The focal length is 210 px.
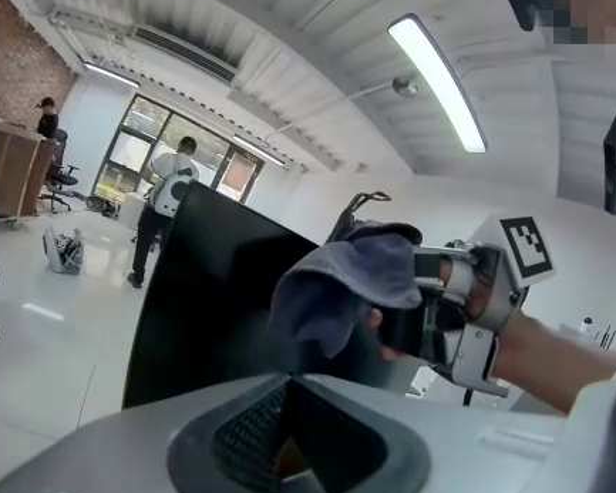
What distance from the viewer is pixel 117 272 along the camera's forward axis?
184.6cm

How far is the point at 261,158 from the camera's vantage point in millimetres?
5216

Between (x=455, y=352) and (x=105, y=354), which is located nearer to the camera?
(x=455, y=352)

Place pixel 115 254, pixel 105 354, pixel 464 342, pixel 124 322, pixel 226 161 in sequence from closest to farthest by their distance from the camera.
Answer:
pixel 464 342 → pixel 105 354 → pixel 124 322 → pixel 115 254 → pixel 226 161

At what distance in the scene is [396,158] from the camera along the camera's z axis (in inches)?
111.26

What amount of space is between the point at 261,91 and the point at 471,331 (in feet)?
12.259

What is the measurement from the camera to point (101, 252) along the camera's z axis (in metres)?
1.988

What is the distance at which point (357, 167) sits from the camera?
388.9cm

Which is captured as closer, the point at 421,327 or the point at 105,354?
the point at 421,327

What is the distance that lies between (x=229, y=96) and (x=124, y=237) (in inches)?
111.33

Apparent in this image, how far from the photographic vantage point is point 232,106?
3638mm

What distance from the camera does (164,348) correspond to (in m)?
0.130

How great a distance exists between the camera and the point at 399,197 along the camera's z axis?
2.950m

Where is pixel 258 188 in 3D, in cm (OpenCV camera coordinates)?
(-122.5, -146.6, 526.3)

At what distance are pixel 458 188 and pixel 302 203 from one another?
3088 mm

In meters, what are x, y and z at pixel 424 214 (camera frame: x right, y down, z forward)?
(1.451, -0.416, 2.562)

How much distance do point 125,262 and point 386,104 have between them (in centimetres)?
359.0

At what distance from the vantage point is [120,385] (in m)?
0.807

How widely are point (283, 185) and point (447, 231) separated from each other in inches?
160.36

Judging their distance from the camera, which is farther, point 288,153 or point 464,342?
point 288,153

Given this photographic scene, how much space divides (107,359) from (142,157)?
477.3cm

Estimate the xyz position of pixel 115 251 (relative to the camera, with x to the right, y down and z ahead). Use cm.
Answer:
(-255.0, 0.2, 223.6)

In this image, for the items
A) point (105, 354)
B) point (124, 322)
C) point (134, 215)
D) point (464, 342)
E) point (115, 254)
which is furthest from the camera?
point (134, 215)
